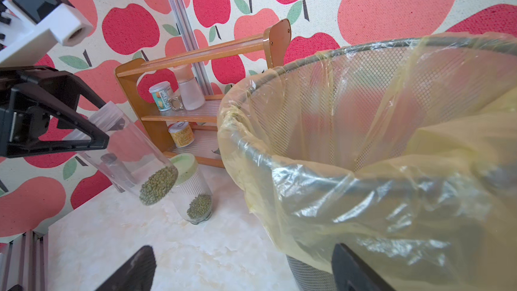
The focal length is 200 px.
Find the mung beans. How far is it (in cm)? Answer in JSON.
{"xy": [158, 184], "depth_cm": 25.4}
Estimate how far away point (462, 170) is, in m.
0.076
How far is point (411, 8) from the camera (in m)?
0.375
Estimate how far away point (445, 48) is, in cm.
20.6
